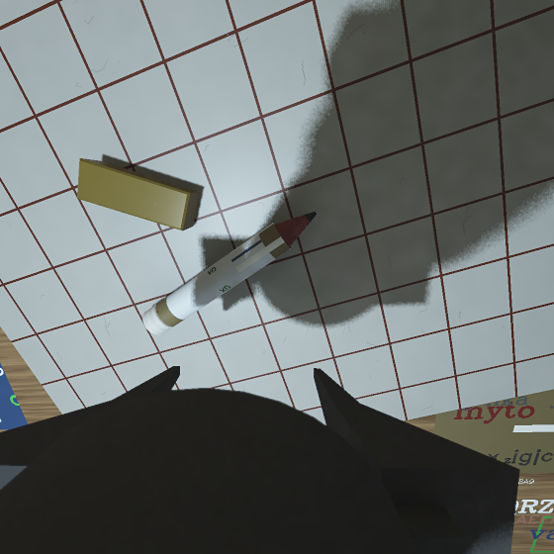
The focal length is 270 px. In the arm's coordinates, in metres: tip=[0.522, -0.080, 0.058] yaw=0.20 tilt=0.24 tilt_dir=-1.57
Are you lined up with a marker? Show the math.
Marker: pixel (225, 274)
Where the gripper would land: (259, 313)
Gap right in the picture ~ -0.020 m
Gap up in the picture ~ 0.035 m
Picture right, in the arm's axes = (cos(yaw), sin(yaw)) = (cos(0.20), sin(0.20)) = (0.980, 0.199)
Picture up, in the arm's axes = (-sin(yaw), cos(yaw)) = (-0.199, 0.980)
Move = gap right * picture right + gap up * picture up = -0.020 * (0.980, 0.199) + 0.035 * (-0.199, 0.980) = (-0.027, 0.030) m
Goal = tip + move = (0.522, -0.080) + (-0.027, 0.030) = (0.495, -0.050) m
Length of the move = sqrt((-0.027)**2 + 0.030**2) = 0.040 m
Lined up (within 0.02 m)? 0.040 >= 0.02, so no
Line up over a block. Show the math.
Block: pixel (137, 194)
Where the gripper would land: (259, 313)
Gap right in the picture ~ -0.066 m
Gap up in the picture ~ 0.079 m
Picture right, in the arm's axes = (cos(yaw), sin(yaw)) = (cos(0.20), sin(0.20)) = (0.980, 0.199)
Picture up, in the arm's axes = (-sin(yaw), cos(yaw)) = (-0.199, 0.980)
Move = gap right * picture right + gap up * picture up = -0.066 * (0.980, 0.199) + 0.079 * (-0.199, 0.980) = (-0.080, 0.064) m
Goal = tip + move = (0.522, -0.080) + (-0.080, 0.064) = (0.442, -0.016) m
Length of the move = sqrt((-0.080)**2 + 0.064**2) = 0.102 m
Already lined up (within 0.02 m)? 0.102 >= 0.02, so no
